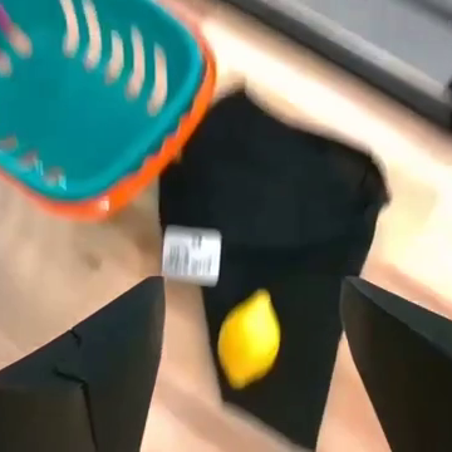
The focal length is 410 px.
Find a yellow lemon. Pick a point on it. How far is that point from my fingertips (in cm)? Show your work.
Where the fingertips would meet: at (265, 294), depth: about 10.9 cm
Yellow lemon: at (247, 338), depth: about 30.5 cm
Ahead = object depth - fingertip depth = 30.5 - 10.9 = 19.6 cm
Right of the fingertips: about 0.6 cm
Down from the fingertips: about 6.6 cm
Total distance = sqrt(ahead^2 + right^2 + down^2) = sqrt(19.6^2 + 0.6^2 + 6.6^2) = 20.7 cm
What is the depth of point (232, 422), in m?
0.306
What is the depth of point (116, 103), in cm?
37.8
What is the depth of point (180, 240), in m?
0.325
